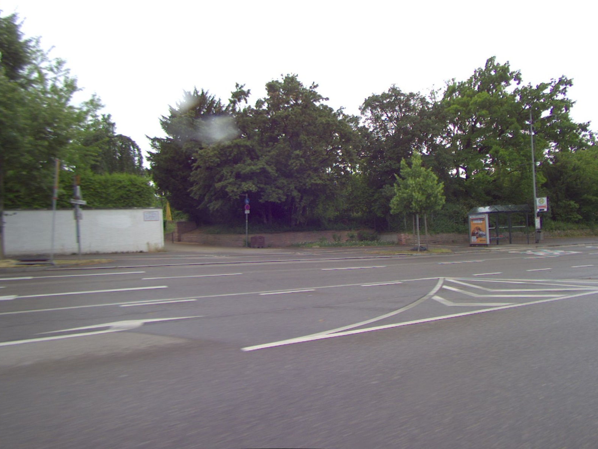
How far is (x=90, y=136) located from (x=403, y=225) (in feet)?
77.4

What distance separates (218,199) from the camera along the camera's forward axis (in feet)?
90.3

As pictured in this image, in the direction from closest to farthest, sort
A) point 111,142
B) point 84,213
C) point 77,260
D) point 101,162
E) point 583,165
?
point 77,260 < point 84,213 < point 101,162 < point 111,142 < point 583,165

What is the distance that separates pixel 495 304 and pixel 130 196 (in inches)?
712

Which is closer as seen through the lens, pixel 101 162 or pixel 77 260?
pixel 77 260

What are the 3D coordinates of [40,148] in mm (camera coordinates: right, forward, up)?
(-9523, 13216, 2676)

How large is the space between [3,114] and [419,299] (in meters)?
12.5

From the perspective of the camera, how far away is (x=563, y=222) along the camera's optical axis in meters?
40.2

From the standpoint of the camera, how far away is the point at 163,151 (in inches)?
1199

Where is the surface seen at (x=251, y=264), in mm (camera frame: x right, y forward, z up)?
(-1726, 13205, -1372)

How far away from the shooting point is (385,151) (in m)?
31.7

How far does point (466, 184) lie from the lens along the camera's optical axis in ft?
120

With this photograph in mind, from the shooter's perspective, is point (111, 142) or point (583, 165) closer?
point (111, 142)

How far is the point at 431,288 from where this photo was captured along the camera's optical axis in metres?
8.84

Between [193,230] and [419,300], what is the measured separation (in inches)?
1070

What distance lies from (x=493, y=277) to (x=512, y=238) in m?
22.4

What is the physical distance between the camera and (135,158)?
2256 cm

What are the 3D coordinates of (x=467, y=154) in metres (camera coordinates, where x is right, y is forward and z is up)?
(15.33, 34.19, 6.14)

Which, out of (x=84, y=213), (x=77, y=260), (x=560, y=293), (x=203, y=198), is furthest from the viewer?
(x=203, y=198)

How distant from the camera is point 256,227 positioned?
2832 centimetres

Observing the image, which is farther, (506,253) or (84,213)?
(506,253)

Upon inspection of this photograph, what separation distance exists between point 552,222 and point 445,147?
16.5 meters

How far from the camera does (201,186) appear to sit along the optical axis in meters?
28.7
